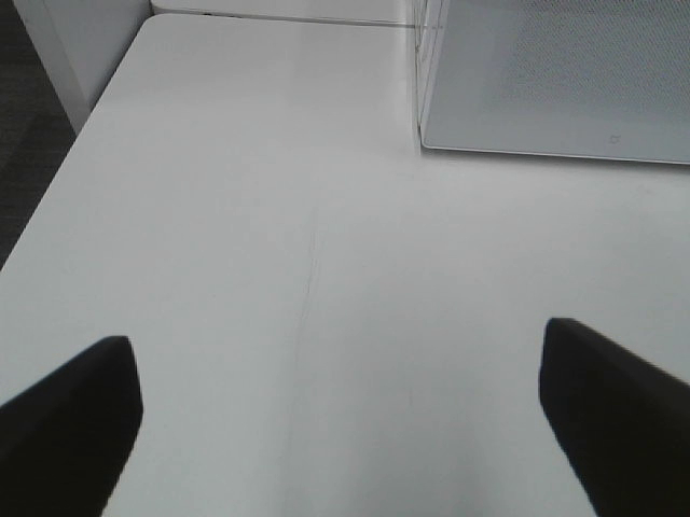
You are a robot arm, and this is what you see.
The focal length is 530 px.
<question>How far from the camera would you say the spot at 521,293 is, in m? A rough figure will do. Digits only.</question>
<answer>0.43</answer>
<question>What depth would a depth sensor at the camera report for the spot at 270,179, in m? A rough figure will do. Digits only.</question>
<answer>0.51</answer>
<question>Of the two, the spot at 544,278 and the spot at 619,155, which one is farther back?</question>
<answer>spot at 619,155</answer>
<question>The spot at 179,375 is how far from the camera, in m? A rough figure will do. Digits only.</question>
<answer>0.38</answer>
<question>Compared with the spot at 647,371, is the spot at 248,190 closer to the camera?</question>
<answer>no</answer>
